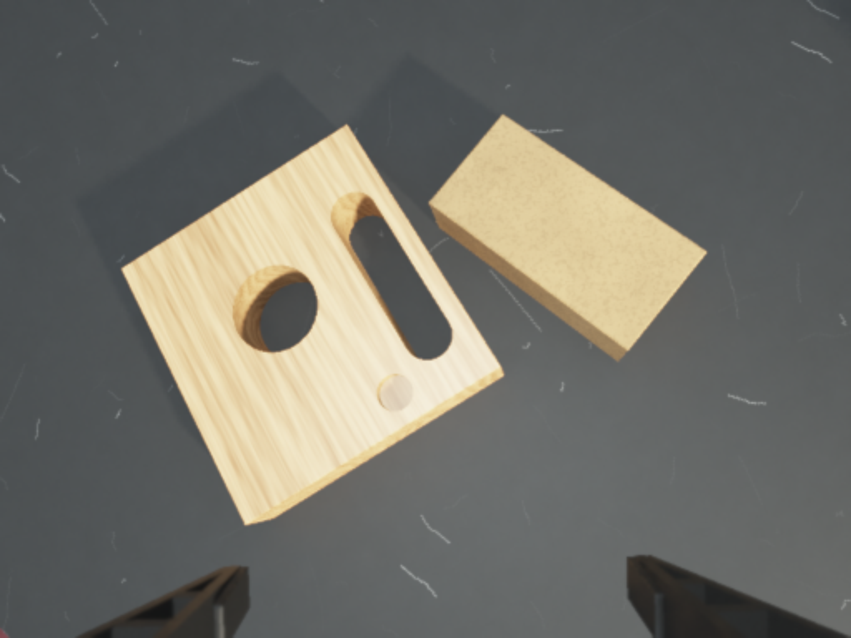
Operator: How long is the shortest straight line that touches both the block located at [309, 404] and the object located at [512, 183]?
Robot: 0.014 m.
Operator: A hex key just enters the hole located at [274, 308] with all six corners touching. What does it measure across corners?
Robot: 0.046 m.
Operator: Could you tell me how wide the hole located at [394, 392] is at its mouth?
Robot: 0.018 m.
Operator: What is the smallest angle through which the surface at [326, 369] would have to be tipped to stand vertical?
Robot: 90 degrees.
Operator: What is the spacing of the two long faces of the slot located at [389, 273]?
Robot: 0.025 m.
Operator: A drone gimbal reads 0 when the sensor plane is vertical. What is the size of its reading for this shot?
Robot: 75 degrees.
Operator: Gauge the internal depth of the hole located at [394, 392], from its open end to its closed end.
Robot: 0.007 m.
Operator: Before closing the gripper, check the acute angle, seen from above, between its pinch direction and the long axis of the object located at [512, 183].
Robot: 42 degrees.
